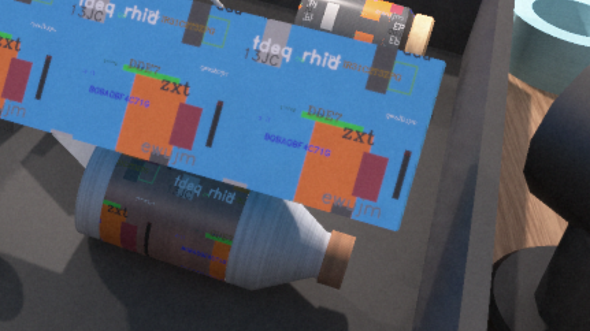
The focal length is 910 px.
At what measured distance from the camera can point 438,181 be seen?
64.5 centimetres

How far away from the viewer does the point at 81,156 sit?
1.879ft

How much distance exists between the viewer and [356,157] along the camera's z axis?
1.056 feet

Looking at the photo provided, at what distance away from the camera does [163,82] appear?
329 millimetres

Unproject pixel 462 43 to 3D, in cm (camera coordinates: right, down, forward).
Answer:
(14.3, -10.6, 81.1)

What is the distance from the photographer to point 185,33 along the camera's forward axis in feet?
1.078

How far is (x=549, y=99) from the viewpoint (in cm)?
78.6

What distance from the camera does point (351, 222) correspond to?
58.5 cm

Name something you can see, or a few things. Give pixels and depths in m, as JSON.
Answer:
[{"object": "box", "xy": [170, 80], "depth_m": 0.329}, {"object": "bottle", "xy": [206, 224], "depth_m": 0.478}]

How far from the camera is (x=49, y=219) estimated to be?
52.5 cm
